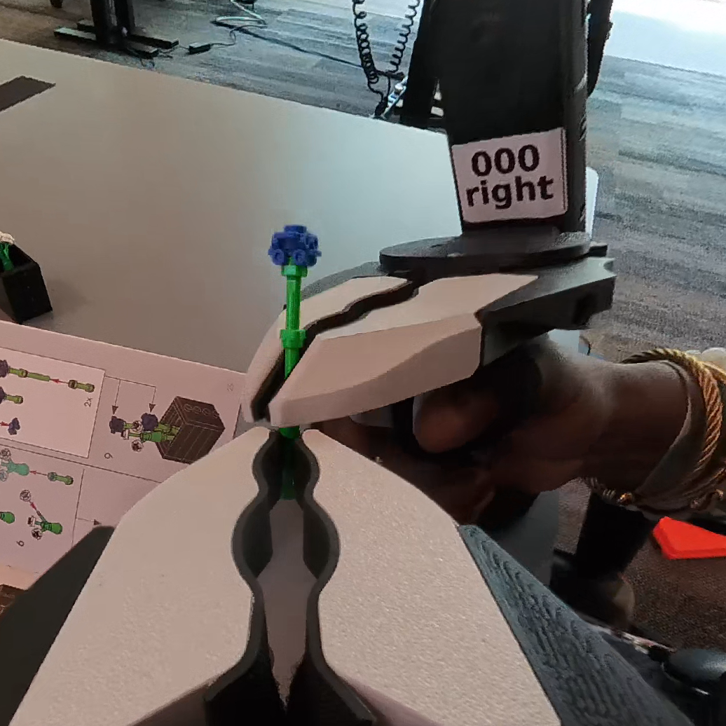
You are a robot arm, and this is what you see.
Depth of the spot at pixel 350,384 from the viewer? Use a full sentence.
The spot at pixel 350,384 sits 13 centimetres from the camera.

10 centimetres: is the spot at pixel 453,696 farther than that from the camera? (yes/no)
No.

is the spot at pixel 40,480 nearer to camera compared to the spot at pixel 440,212
(yes/no)
Yes.

Estimate how far from the lens the spot at pixel 343,411 is. Use a full sentence.
The distance between the camera and the spot at pixel 343,411 comes out to 13 centimetres.

Estimate the real-world distance between the spot at pixel 350,384 and the spot at pixel 40,480. Use a full sentence.
The direct distance between the spot at pixel 350,384 and the spot at pixel 40,480 works out to 16 centimetres.

What's the depth to the spot at pixel 397,174? Use a full sentence.
In this image, the depth of the spot at pixel 397,174 is roughly 58 centimetres.

Depth reading at the spot at pixel 589,453? Use a full sentence.
The depth of the spot at pixel 589,453 is 23 centimetres.

